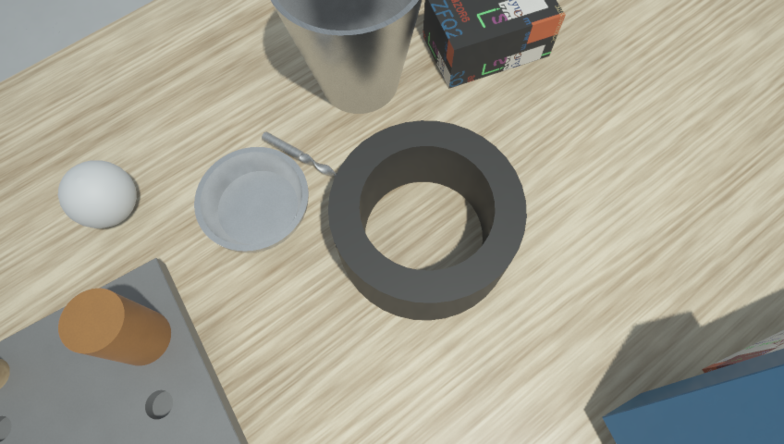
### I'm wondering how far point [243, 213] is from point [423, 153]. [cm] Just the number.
12.5

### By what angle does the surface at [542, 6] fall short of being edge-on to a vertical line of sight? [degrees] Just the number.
90

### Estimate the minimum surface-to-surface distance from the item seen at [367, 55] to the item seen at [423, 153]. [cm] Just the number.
3.6

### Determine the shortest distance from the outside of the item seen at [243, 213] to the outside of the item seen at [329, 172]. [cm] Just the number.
1.1

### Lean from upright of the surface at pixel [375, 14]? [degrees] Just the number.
10

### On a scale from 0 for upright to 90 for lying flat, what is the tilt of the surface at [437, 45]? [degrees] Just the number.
0

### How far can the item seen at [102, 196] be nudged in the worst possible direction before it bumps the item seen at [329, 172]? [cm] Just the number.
8.7

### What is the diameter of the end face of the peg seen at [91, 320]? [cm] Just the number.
3.2

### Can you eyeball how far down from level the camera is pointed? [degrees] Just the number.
68

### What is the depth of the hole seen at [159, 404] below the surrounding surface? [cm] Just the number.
0.9

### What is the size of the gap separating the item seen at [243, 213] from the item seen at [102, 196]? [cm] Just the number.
3.9

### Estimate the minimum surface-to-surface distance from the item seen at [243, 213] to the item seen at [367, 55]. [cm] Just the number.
5.2

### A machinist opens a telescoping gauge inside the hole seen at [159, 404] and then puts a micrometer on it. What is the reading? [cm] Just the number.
1.5

